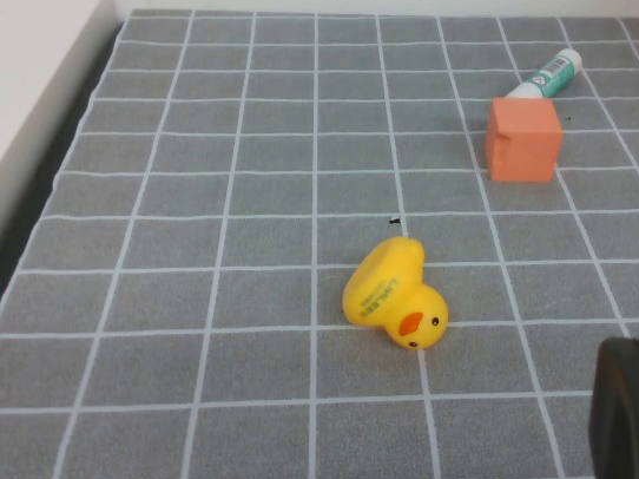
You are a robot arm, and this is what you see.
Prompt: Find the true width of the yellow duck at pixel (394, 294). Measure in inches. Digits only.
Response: 1.8

